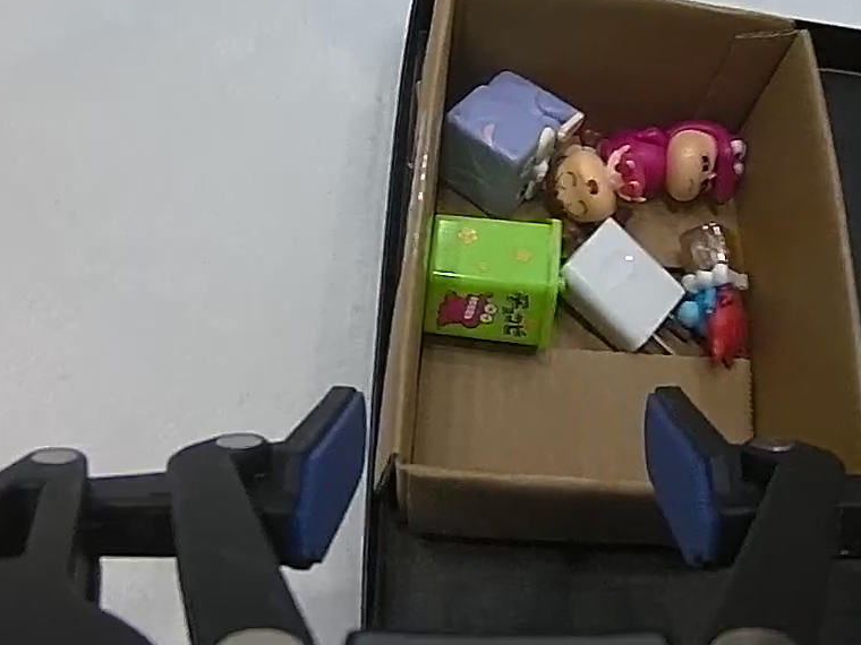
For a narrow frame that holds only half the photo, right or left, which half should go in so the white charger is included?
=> right
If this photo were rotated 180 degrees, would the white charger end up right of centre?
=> no
